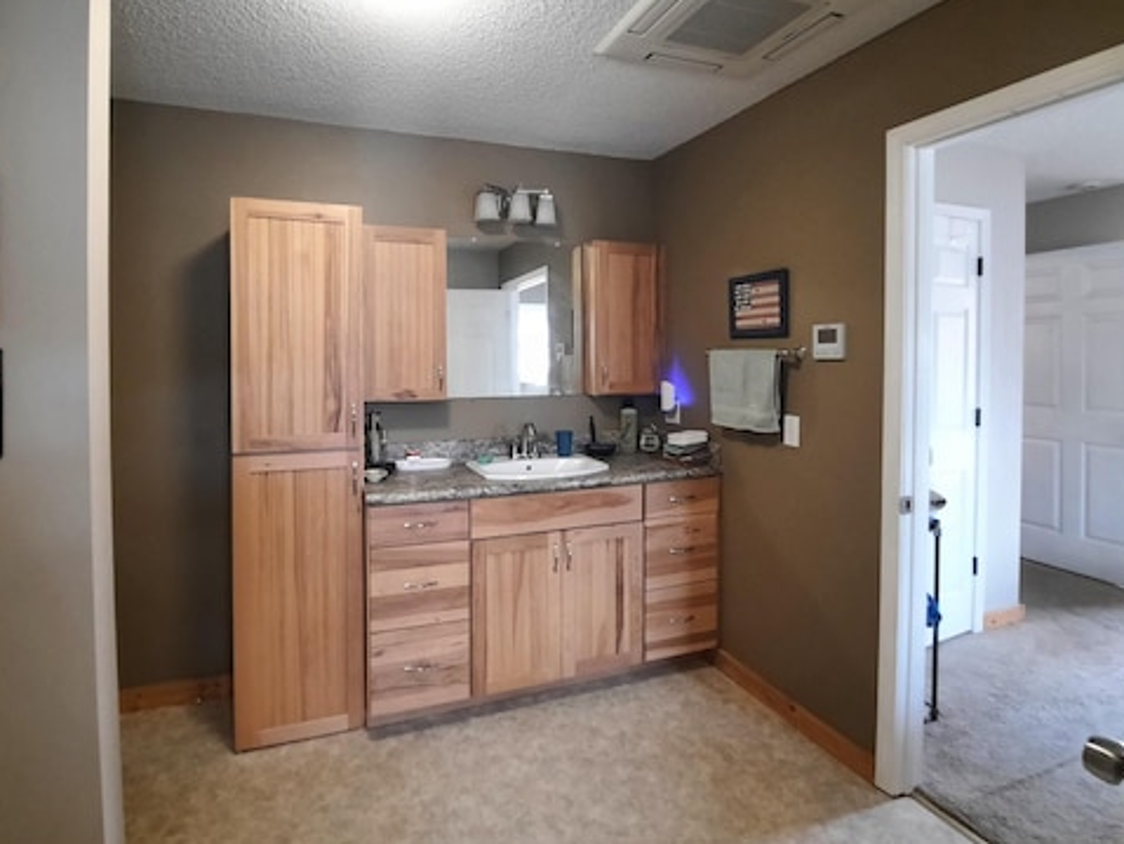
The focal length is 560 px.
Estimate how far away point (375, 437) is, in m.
2.645
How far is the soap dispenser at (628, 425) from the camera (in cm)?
312.1
